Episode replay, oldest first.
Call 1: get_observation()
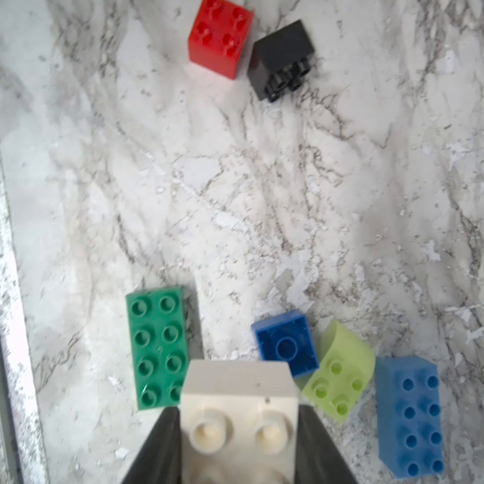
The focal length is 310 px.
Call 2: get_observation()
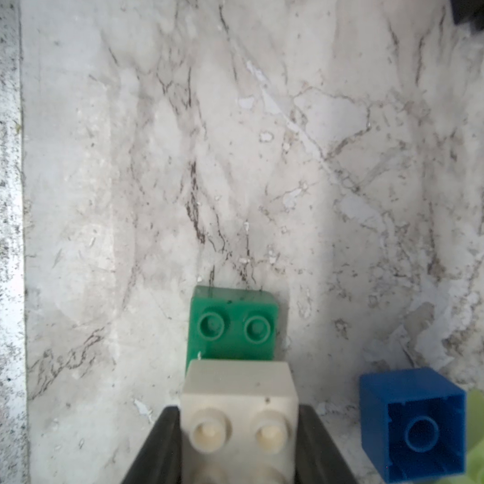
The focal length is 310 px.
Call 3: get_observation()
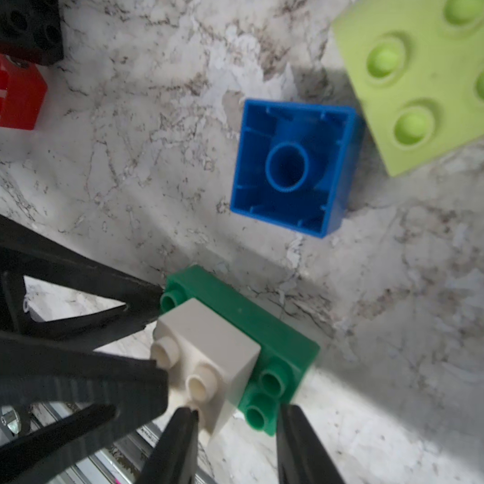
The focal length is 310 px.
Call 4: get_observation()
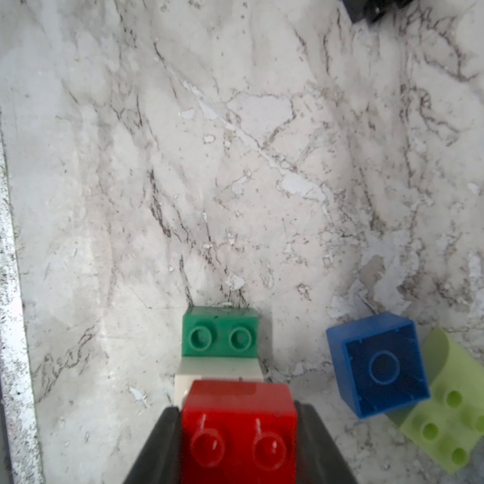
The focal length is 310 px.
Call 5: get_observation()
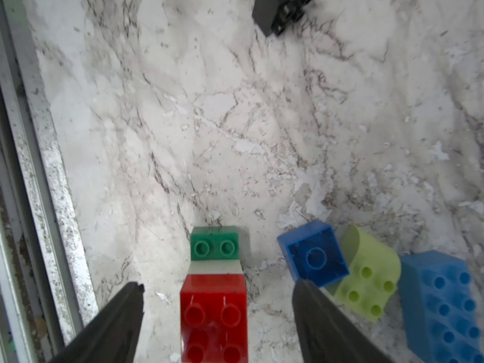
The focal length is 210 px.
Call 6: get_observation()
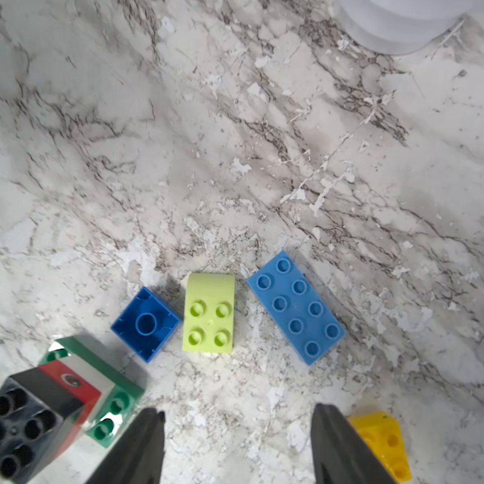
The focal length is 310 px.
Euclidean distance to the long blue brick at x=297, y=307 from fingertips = 4.3 inches
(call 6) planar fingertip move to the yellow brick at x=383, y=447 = Right 3.6 inches, down 3.6 inches
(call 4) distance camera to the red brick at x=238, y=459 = 3.1 inches
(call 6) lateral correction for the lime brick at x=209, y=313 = Left
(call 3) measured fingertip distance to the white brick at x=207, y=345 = 1.0 inches
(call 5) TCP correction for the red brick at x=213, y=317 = Left 0.0 inches, down 0.4 inches
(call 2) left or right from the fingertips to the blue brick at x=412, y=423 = Right
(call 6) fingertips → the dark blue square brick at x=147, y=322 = 4.5 inches
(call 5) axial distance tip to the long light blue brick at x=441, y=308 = 1.0 inches
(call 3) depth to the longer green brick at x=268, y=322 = 4.5 inches
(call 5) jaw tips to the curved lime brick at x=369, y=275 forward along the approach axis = 1.3 inches
